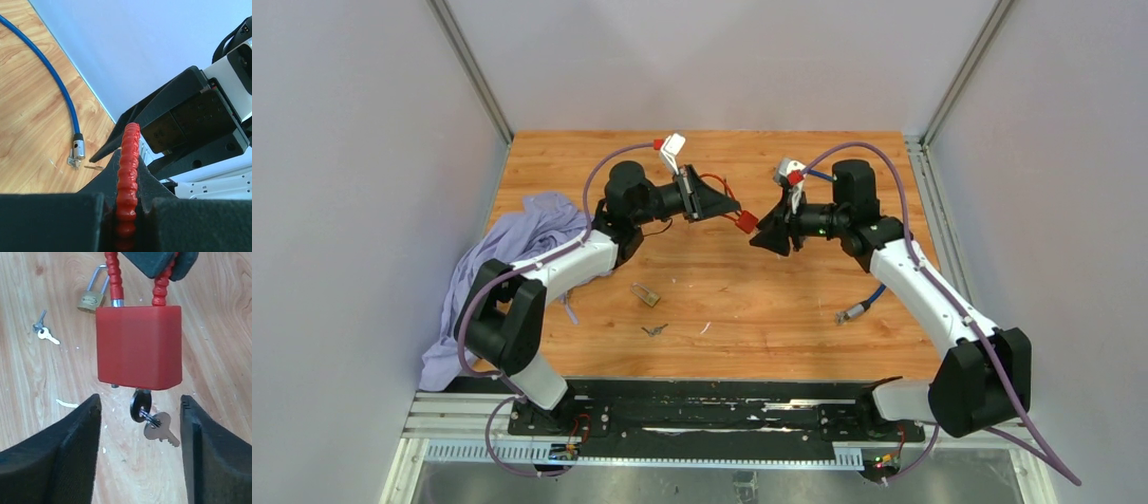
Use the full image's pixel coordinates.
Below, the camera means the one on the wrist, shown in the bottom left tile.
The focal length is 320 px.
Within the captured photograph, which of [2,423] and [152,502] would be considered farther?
[2,423]

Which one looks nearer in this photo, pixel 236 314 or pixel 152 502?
pixel 152 502

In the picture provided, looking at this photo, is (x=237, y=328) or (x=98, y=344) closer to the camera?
(x=98, y=344)

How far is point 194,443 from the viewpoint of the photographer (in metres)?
0.102

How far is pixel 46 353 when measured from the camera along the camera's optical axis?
42.1 cm

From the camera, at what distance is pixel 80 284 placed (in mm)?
442

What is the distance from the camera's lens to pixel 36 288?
457mm

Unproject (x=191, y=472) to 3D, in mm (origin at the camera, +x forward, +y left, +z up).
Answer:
(109, -23, -32)

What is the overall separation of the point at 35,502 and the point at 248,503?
0.146 feet

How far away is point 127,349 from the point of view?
12.0 cm

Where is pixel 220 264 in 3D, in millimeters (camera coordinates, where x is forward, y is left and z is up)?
(404, -126, 151)

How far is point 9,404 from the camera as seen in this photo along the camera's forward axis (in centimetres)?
41.0

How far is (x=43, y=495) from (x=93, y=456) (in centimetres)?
5.8

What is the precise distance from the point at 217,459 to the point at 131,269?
0.395m

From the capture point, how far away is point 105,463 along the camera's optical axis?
0.361 meters

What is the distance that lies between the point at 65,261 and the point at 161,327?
1.292 ft

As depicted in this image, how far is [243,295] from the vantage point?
1.259ft
